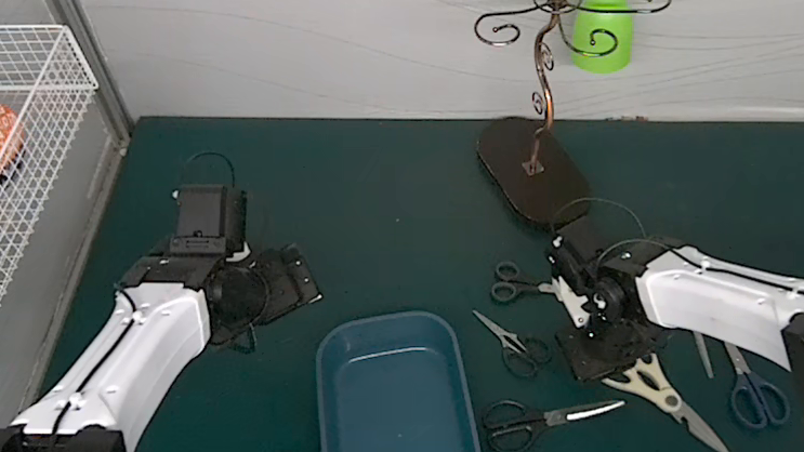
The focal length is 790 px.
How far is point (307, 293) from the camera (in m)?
0.83
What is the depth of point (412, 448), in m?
0.90
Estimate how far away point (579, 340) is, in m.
0.89
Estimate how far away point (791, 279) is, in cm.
60.6
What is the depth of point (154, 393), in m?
0.55
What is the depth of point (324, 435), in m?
0.85
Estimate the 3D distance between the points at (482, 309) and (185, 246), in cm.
43.5
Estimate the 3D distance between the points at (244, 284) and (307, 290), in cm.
9.1
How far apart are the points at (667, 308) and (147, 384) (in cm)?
42.0
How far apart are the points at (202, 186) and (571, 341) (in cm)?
43.0
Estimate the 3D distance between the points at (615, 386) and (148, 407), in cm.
57.5
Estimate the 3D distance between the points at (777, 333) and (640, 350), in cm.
30.1
